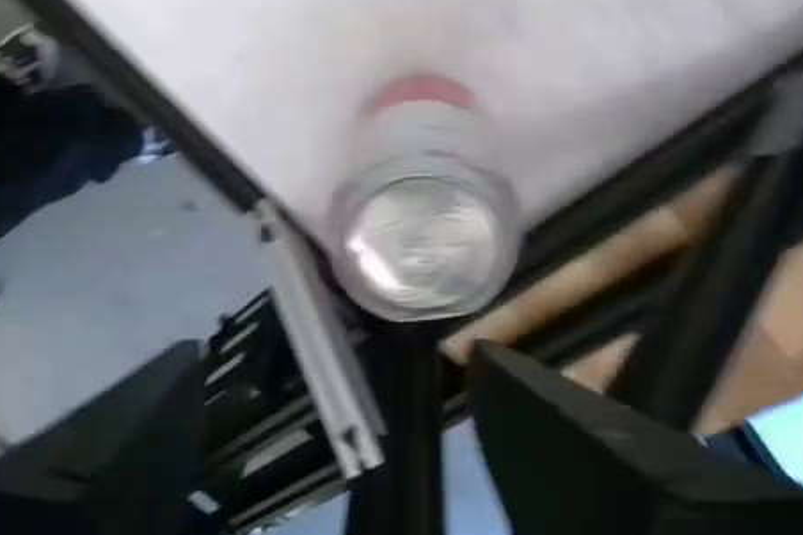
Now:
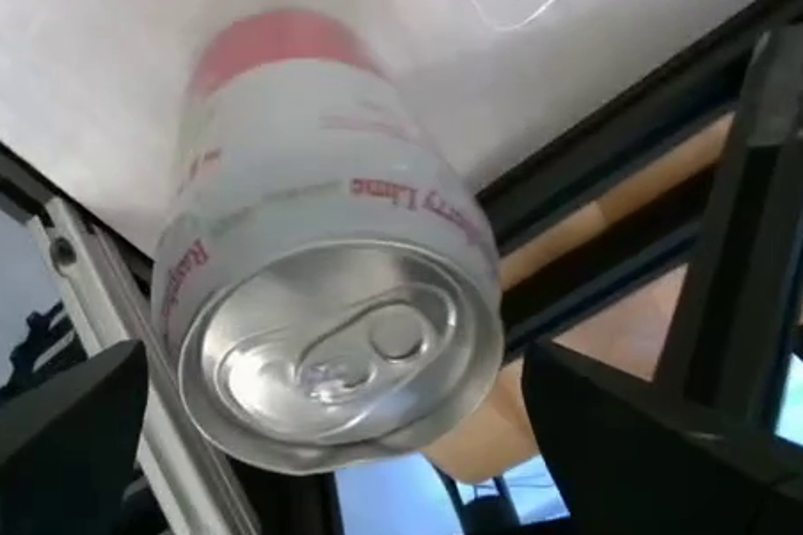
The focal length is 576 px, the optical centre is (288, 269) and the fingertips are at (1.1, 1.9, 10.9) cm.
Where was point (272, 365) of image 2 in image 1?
[387, 248]
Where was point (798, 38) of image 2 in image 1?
out of view
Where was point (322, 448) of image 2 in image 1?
[411, 311]
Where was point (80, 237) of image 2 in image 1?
[278, 225]
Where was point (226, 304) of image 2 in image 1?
[365, 208]
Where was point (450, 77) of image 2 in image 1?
[540, 126]
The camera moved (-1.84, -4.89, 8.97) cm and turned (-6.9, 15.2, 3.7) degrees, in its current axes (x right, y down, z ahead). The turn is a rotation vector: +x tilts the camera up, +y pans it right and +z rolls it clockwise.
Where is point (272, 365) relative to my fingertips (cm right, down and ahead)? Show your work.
In image 1: (387, 248)
Lens distortion: small
With the camera's turn undone = (387, 248) rotated by (6.9, -15.2, -3.7) degrees = (229, 177)
Parallax in y = 177 - 365 = -188 px
Pixels from centre = 177 - 269 = -92 px
Depth = (focal length * move down - pixels from centre * move ahead) / parallax = (576 * (-4.89) - (-92) * 8.97) / (-188) = (-2816.64 - (-825.24)) / (-188) = -1991.4 / (-188) = 10.6 cm
Right of the camera = (x - centre x) * depth / focal length = (272 - 288) * 10.6 / 576 = -0.3 cm
Down from the camera = (y - centre y) * depth / focal length = (365 - 269) * 10.6 / 576 = 1.8 cm
From the fingertips = (right, down, depth) - fingertips = (-0.3, 1.8, 10.6) - (1.1, 1.9, 10.9) = (-1.4, -0.1, -0.3) cm
Would closing now pinch that exact spot? yes
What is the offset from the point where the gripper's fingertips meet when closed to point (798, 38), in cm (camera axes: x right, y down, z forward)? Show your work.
In image 1: out of view, so can't triangulate
Depth by eye ≈ 17.0 cm
Right of the camera ≈ 15.2 cm
Down from the camera ≈ -6.9 cm
From the fingertips = (right, down, depth) - fingertips = (15.2, -6.9, 17.0) - (1.1, 1.9, 10.9) = (14.1, -8.8, 6.1) cm
Would closing now pinch that exact spot? no
